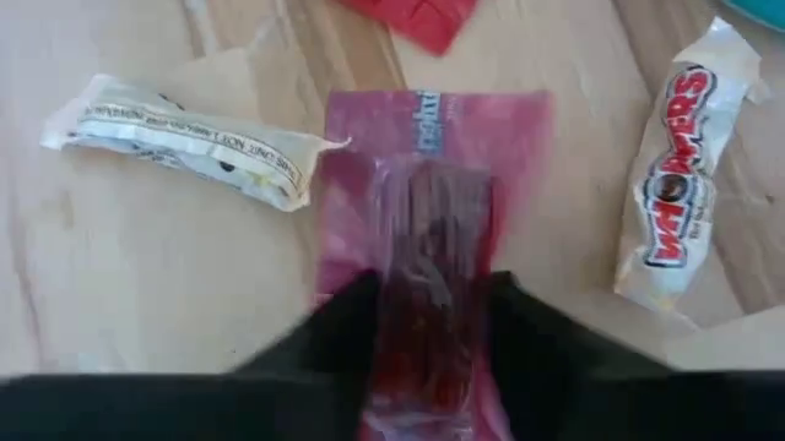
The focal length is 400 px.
In the gripper frame, the vertical correction needed to align with the magenta packet at pixel (423, 233) is 20mm up.
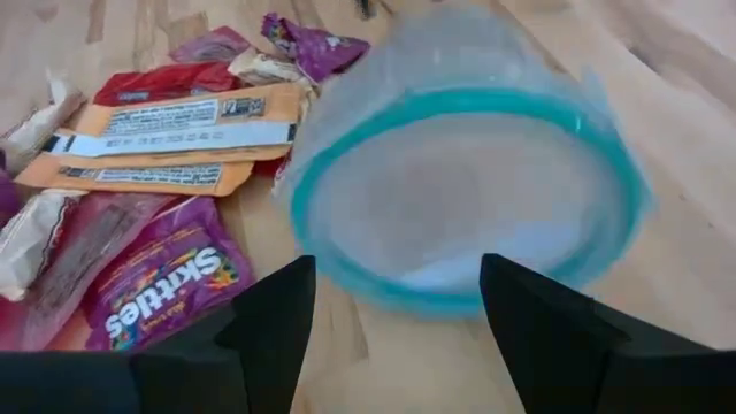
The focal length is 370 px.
In the gripper frame, the vertical correction needed to align with the red packet at pixel (161, 84) is 46mm up.
